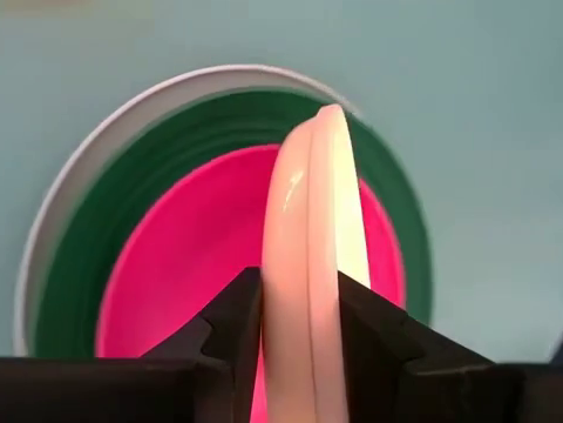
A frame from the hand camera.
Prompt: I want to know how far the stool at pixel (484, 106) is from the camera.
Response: This image doesn't seem to have a stool in it.

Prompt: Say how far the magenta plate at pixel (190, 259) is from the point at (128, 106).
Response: My estimate is 8.3 centimeters.

